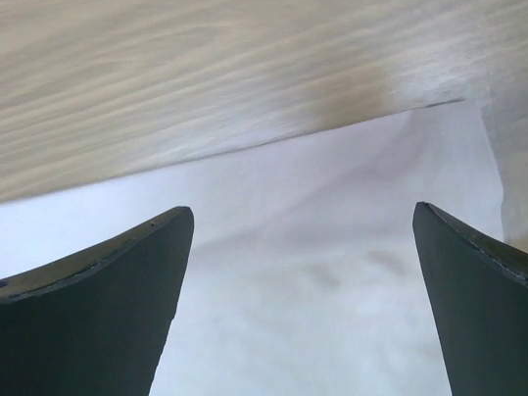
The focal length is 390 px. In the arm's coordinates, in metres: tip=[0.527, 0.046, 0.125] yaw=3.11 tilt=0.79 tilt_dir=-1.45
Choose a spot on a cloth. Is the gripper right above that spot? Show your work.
Cloth: pixel (306, 300)
Going straight down, the gripper lands at: (329, 179)
Gap right in the picture ~ -0.016 m
Gap up in the picture ~ -0.082 m
Picture right, in the arm's axes = (cos(yaw), sin(yaw)) = (cos(3.11), sin(3.11)) = (-1.000, 0.032)
Picture up, in the arm's axes = (-sin(yaw), cos(yaw)) = (-0.032, -1.000)
Move = gap right * picture right + gap up * picture up = -0.016 * (-1.000, 0.032) + (-0.082) * (-0.032, -1.000) = (0.019, 0.081) m
New position = tip + move = (0.527, 0.046) + (0.019, 0.081) = (0.546, 0.127) m
Distance to move = sqrt(0.019**2 + 0.081**2) = 0.083 m
Lined up (within 0.02 m)? 0.083 >= 0.02, so no
